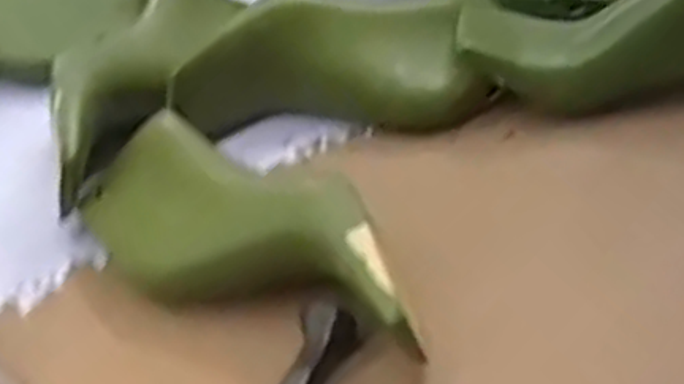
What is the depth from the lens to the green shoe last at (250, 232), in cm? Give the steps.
Opposite edges: (80, 205), (418, 335)
Physical span across the line of sight ≈ 19.1 cm
Span in the image = √((418 − 80)² + (335 − 205)²) = 362 px
Focal length ≈ 980 px
Distance from the camera = focal length × physical span ÷ span in the image = 980 × 19.1 ÷ 362 = 51.7 cm
